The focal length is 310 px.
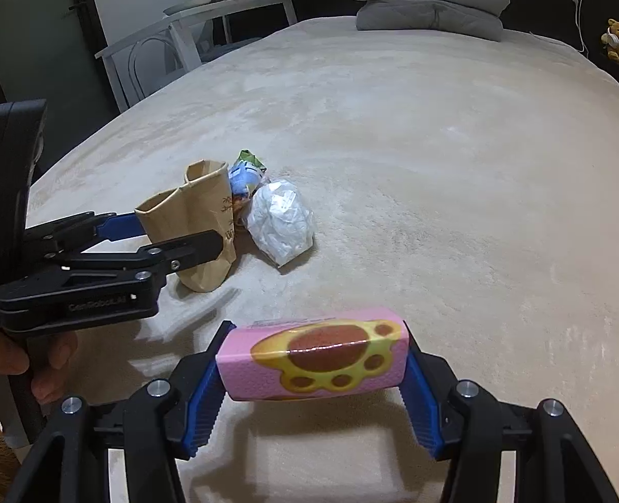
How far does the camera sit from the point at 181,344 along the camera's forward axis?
0.184 m

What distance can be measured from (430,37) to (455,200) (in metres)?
0.911

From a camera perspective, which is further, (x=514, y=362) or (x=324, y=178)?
(x=324, y=178)

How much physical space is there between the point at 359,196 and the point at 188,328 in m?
0.167

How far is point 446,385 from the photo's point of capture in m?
0.076

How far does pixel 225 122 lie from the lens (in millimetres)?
414

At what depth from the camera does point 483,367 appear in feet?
0.462

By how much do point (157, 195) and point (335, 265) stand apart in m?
0.126

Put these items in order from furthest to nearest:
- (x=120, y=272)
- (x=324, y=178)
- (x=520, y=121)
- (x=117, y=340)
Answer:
(x=520, y=121) > (x=324, y=178) > (x=117, y=340) > (x=120, y=272)

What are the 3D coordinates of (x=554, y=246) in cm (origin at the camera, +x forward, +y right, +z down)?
(18.3, 18.5, -0.4)

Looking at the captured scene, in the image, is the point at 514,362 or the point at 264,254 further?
the point at 264,254

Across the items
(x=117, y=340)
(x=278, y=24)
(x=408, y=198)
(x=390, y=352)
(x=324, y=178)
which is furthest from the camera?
(x=278, y=24)

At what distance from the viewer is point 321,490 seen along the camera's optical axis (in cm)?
11.5

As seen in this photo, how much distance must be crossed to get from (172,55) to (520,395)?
6.532ft

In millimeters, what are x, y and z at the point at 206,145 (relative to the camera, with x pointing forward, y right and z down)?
(371, -133, -136)

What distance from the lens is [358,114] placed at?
0.363m

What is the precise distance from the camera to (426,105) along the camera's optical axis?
0.367 m

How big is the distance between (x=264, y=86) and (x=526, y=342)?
56.8 cm

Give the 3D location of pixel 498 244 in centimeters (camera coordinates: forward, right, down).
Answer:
(19.5, 13.5, -0.5)

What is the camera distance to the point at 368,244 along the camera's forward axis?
21.7cm

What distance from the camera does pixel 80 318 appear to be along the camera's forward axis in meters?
0.109

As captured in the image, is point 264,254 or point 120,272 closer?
point 120,272

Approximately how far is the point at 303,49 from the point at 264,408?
0.949 m
